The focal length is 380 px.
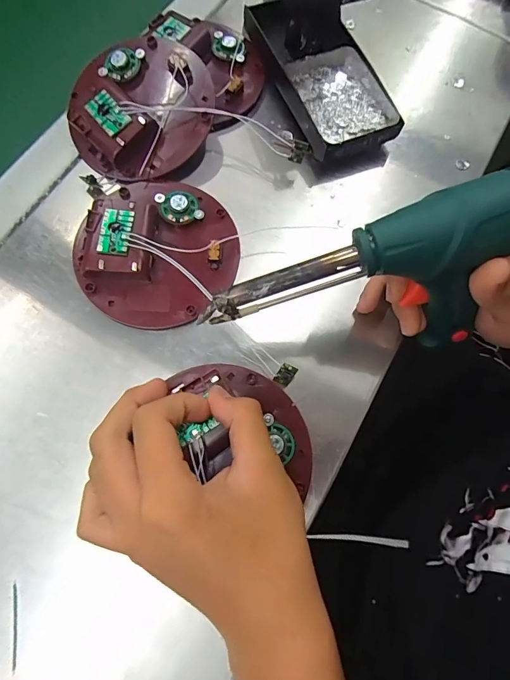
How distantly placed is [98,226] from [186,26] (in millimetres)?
204

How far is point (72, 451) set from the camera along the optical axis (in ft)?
0.825

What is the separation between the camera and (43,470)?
245 mm

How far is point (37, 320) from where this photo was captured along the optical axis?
0.894 feet

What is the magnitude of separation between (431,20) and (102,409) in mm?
492

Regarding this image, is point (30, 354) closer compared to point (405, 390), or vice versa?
point (30, 354)

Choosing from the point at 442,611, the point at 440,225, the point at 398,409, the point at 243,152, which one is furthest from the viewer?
the point at 398,409

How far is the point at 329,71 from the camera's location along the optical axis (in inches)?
13.38

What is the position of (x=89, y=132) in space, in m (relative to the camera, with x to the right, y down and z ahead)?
(-0.130, -0.163, 0.297)

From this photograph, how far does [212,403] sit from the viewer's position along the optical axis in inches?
8.88

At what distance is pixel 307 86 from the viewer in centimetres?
33.5

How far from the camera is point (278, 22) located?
34.7 cm

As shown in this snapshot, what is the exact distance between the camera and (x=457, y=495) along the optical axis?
0.974 feet

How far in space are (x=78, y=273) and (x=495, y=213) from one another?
26.2 cm

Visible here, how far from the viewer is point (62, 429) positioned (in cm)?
25.3

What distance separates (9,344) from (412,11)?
0.496 m

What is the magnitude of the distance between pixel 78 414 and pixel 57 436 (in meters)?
0.018

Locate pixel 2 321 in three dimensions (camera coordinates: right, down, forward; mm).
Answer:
(-181, -13, 272)

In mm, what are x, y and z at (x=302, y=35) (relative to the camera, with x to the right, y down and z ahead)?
(41, -263, 328)

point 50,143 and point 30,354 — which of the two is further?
point 50,143

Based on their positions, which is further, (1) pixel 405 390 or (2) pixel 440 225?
(1) pixel 405 390

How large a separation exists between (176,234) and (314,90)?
0.181 m

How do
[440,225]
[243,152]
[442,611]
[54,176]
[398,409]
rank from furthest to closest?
[398,409]
[243,152]
[54,176]
[442,611]
[440,225]
